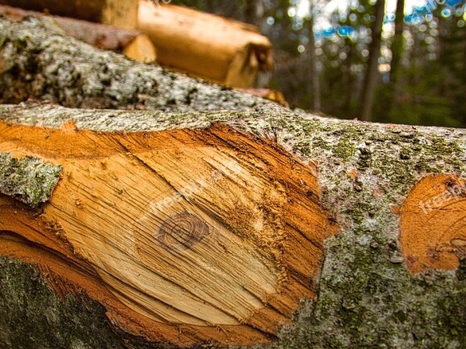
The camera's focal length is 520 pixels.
(1) What is the longest measurement of the knot in wood in centimeters? Tell me briefly.
Solution: About 4.0 cm, I think.
(2) What depth does the camera see the knot in wood at in centimeters? Tell me briefly.
Solution: I'd estimate 40.4 cm.
